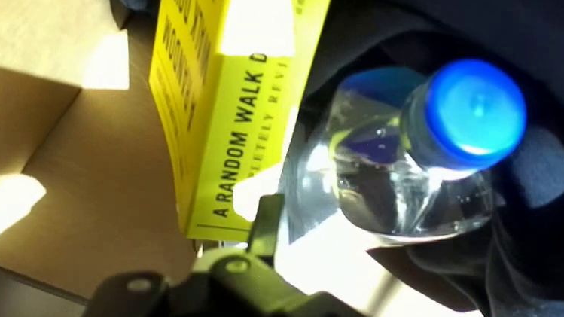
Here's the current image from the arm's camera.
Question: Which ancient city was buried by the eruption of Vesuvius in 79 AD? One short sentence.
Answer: Pompeii was buried by the eruption.

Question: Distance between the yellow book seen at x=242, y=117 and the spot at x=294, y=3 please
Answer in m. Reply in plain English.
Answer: About 0.042 m, straight-line.

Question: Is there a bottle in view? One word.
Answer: Yes

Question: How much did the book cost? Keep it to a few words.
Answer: Can't tell from the photo.

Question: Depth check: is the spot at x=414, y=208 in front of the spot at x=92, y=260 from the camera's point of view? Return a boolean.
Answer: true

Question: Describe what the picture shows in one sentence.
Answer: A yellow book and a clear plastic bottle with a blue cap sit near dark fabric and brown cardboard, with dark gripper parts at the bottom edge.

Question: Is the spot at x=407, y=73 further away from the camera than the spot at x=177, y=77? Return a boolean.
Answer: false

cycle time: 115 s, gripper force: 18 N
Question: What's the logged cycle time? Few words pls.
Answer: 115 s

